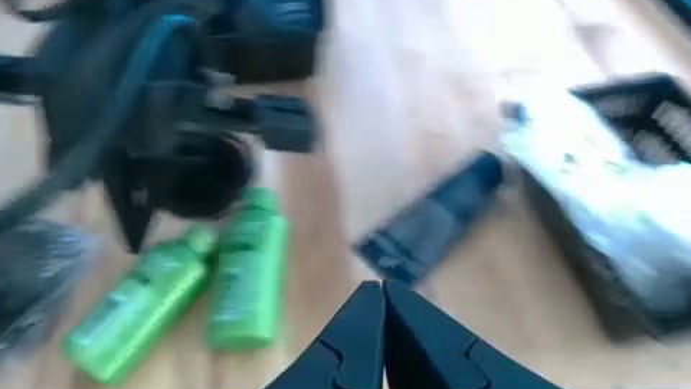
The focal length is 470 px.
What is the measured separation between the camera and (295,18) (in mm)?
373

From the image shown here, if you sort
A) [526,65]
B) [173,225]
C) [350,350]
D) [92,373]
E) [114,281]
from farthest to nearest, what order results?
[526,65] > [173,225] > [114,281] > [92,373] > [350,350]

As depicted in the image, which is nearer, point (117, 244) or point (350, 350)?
point (350, 350)

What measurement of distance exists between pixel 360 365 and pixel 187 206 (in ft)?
0.884

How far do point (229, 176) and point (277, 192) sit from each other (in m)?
0.036

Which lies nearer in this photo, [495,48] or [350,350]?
[350,350]

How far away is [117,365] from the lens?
231mm

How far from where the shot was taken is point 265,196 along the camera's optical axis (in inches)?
11.91

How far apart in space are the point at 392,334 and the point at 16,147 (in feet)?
1.262

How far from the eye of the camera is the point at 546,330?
0.816 feet

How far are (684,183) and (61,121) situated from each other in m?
0.269

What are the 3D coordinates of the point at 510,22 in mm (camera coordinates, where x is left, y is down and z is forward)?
(-149, -155, 429)

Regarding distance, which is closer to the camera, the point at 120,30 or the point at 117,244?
the point at 120,30

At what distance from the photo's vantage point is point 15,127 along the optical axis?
0.373 m

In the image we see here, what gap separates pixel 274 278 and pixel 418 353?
0.192 metres

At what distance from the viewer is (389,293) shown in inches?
3.78

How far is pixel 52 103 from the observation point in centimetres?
16.0

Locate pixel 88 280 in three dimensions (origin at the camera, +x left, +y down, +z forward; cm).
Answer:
(15.8, 5.3, 28.2)

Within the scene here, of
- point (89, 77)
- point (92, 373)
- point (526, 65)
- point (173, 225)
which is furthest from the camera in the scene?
point (526, 65)

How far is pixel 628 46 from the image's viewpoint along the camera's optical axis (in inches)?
15.73

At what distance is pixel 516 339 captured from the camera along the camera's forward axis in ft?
0.809

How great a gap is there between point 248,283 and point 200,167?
0.115 m

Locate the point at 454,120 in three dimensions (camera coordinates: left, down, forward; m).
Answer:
(-0.082, -0.055, 0.355)
